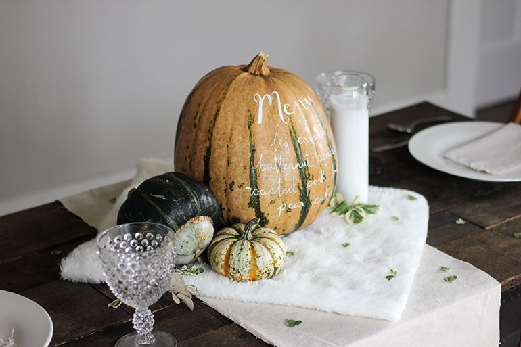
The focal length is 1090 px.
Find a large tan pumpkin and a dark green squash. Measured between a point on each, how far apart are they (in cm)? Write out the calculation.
Large tan pumpkin: pixel (258, 145), depth ≈ 175.0 cm
Dark green squash: pixel (169, 201), depth ≈ 168.4 cm
Difference across the image ≈ 16.4 cm
Depth difference = 175.0 − 168.4 = 6.6 cm
Distance = √(difference across the image² + depth difference²) = √(16.4² + 6.6²) = 17.7 cm
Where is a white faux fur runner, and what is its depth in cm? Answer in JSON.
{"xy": [318, 261], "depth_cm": 175.3}
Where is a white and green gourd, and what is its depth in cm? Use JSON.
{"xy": [247, 252], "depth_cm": 167.9}
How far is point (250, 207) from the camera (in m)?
1.777
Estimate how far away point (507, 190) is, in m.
2.045
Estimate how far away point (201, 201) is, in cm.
171.3
